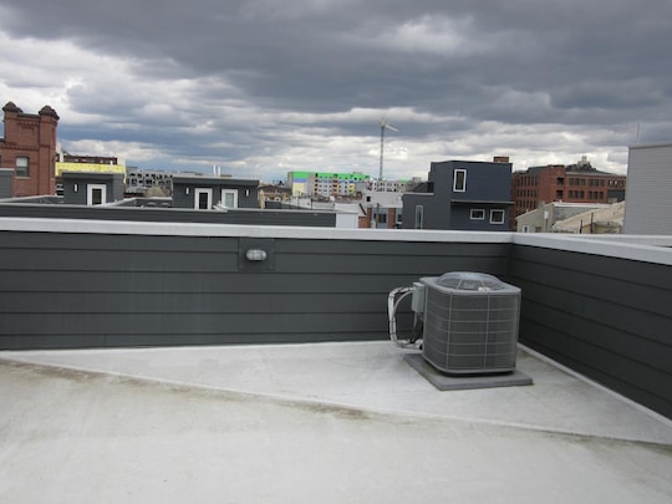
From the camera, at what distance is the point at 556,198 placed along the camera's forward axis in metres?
75.2

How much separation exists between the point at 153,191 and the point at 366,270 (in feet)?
147

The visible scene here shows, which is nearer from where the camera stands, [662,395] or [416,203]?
[662,395]

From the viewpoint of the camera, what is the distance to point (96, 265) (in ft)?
16.3

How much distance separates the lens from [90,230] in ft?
16.1

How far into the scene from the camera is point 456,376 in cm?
464

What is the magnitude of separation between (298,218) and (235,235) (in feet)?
31.8

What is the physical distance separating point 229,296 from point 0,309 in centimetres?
204

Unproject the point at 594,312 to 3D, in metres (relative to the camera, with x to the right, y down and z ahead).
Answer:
(2.22, 0.52, 4.80)

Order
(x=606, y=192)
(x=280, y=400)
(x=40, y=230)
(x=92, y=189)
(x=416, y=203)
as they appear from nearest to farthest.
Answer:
(x=280, y=400) < (x=40, y=230) < (x=92, y=189) < (x=416, y=203) < (x=606, y=192)

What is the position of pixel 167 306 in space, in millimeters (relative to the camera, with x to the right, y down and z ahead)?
(-1618, 525, 5195)

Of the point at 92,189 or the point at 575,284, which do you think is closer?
the point at 575,284

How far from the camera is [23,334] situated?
490 cm

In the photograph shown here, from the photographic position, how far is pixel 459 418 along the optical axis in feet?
12.8

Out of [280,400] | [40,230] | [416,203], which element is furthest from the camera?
[416,203]

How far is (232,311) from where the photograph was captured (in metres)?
5.35

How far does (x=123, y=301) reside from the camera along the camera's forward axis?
5091 millimetres

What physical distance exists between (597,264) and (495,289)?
98 centimetres

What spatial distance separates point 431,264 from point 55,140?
118 feet

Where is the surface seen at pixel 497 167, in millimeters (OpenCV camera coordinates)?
(10165, -5353, 34784)

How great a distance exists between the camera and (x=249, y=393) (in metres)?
4.18

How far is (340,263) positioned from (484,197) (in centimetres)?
3135
